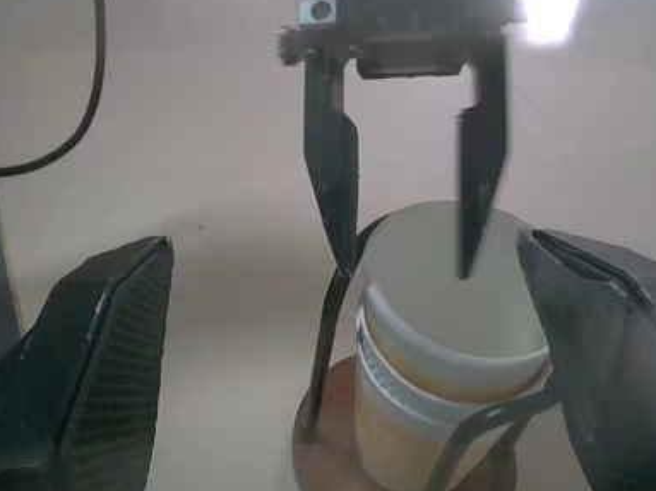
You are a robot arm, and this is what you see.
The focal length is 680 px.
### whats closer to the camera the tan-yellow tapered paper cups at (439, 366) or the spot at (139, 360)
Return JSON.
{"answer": "spot at (139, 360)"}

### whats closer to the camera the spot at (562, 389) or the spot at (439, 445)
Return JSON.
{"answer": "spot at (562, 389)"}

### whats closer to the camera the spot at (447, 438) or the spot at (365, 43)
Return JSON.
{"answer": "spot at (365, 43)"}

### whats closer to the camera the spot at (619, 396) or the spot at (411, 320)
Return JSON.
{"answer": "spot at (619, 396)"}

